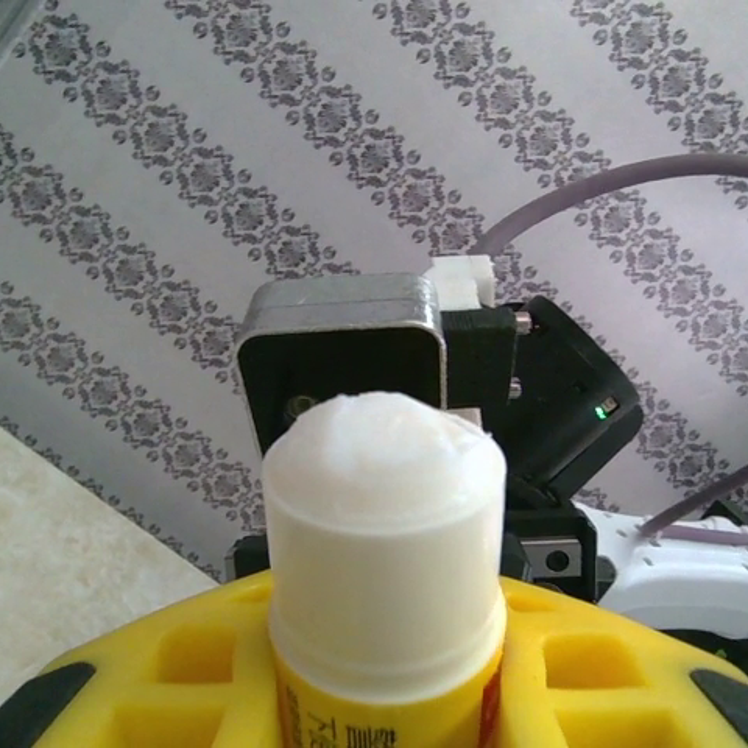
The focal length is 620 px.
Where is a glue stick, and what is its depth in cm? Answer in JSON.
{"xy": [384, 486], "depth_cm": 5.6}
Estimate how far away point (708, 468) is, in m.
0.770
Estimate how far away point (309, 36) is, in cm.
60.9
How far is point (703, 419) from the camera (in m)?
0.749
